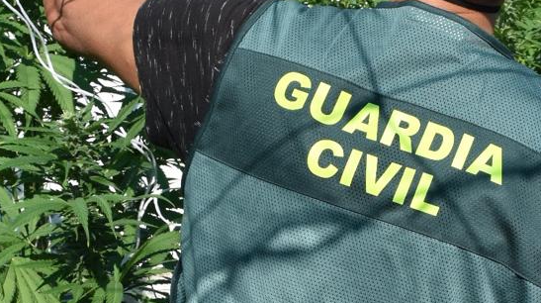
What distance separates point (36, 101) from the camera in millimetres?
2515

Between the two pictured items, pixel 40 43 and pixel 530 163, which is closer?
pixel 530 163

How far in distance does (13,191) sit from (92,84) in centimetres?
34

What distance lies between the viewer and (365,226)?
4.96 ft

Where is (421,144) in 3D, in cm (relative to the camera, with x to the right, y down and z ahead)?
(21, -1, 150)

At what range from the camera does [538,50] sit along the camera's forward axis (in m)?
3.29

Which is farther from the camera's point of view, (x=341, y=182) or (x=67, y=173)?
(x=67, y=173)

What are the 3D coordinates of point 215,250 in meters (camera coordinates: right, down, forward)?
(-0.08, 0.15, 1.64)

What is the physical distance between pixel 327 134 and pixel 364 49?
134 mm

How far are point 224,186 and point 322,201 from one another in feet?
0.53

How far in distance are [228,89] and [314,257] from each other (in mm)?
273

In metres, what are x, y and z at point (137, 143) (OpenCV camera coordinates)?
(-0.29, -0.02, 2.46)

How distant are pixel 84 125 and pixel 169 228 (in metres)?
0.32

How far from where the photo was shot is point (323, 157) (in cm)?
153

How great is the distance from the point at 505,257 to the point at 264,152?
375 mm

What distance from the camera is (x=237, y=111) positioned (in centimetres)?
158

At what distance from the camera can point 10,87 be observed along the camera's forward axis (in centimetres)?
262

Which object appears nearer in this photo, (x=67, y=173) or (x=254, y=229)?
(x=254, y=229)

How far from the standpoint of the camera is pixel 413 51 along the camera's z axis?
1531 mm

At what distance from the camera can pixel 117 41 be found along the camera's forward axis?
66.2 inches

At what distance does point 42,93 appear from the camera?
8.78ft
